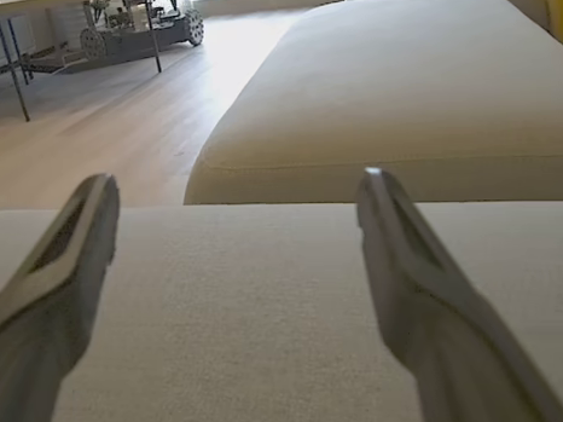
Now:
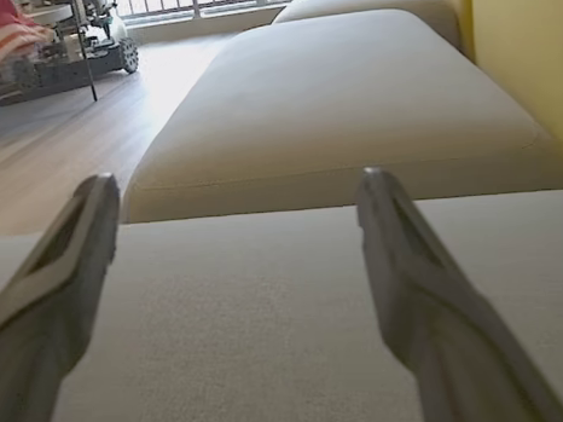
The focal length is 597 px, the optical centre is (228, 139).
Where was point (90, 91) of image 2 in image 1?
[154, 62]
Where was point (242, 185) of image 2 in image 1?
[315, 170]
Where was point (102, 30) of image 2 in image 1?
[168, 1]
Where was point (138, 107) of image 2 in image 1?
[202, 80]
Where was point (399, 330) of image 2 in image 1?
on the gripper
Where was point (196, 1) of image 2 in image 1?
out of view
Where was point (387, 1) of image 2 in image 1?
out of view
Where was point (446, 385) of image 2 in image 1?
on the gripper
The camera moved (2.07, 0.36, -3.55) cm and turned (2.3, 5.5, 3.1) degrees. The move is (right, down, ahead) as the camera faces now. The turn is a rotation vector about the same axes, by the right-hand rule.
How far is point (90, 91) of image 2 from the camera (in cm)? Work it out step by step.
In image 1: (154, 62)
Lens distortion: small
Corrected for the turn = (154, 62) rotated by (-2.3, -5.5, -3.1) degrees = (92, 91)
Parallax in x = 92 - 90 = 2 px, too small to triangulate
Depth by eye ≈ 306.5 cm
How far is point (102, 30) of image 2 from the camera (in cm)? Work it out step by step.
In image 1: (168, 1)
Lens distortion: small
Corrected for the turn = (168, 1) rotated by (-2.3, -5.5, -3.1) degrees = (103, 29)
Parallax in x = 103 - 102 = 1 px, too small to triangulate
Depth by eye ≈ 330.6 cm
